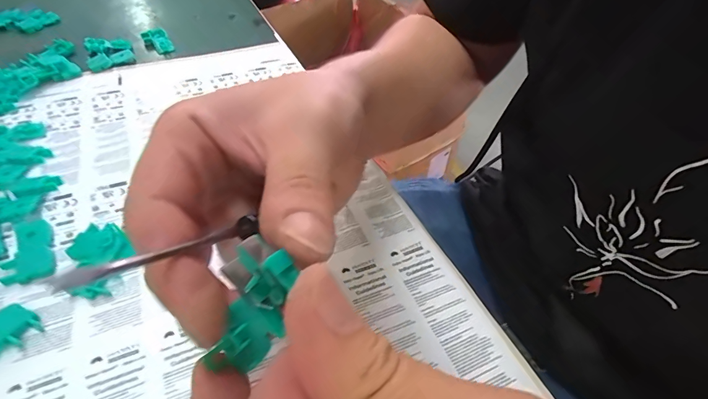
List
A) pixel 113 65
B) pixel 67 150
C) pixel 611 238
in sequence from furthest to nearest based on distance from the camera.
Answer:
pixel 113 65 → pixel 67 150 → pixel 611 238

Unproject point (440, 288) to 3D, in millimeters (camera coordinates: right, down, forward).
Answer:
(53, 55, 234)

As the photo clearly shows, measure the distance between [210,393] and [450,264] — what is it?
175 mm

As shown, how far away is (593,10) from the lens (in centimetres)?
33.6

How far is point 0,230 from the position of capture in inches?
9.54

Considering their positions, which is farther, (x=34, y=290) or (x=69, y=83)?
(x=69, y=83)

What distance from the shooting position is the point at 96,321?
21.0 cm

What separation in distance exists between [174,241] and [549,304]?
24.5cm

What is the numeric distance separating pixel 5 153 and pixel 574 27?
48.5 cm

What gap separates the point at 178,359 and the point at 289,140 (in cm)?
14.4

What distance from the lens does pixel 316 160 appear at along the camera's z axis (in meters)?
0.122

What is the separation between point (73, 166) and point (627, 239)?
0.372 m

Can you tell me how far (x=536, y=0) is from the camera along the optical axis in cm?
34.2

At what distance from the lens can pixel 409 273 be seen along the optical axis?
24.0 centimetres

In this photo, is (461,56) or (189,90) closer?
(461,56)

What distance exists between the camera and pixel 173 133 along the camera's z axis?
13.4 centimetres

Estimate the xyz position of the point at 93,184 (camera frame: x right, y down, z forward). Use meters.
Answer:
(-0.190, -0.011, 0.276)

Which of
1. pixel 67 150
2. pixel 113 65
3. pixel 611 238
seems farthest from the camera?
pixel 113 65

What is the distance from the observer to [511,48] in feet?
1.184

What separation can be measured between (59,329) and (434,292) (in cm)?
21.2

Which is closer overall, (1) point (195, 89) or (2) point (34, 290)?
(2) point (34, 290)

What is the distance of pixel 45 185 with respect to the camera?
0.263m

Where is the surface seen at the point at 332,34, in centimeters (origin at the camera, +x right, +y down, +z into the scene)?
(-6.0, -44.9, 102.9)
